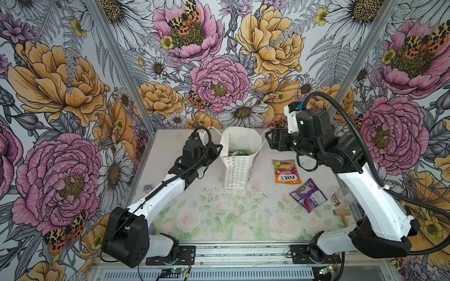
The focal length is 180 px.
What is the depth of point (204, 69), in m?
0.952
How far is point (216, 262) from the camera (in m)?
0.745
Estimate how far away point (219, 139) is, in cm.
82.2
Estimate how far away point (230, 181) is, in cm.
90.1
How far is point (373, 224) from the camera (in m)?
0.416
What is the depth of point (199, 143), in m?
0.638
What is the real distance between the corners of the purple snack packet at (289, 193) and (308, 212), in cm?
12.5
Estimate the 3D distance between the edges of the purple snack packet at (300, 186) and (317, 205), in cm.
11.5
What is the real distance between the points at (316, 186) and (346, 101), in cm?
52.8
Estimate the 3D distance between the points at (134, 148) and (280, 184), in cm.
86.5
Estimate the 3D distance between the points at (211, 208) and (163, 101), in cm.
70.6
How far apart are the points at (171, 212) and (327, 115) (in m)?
0.798
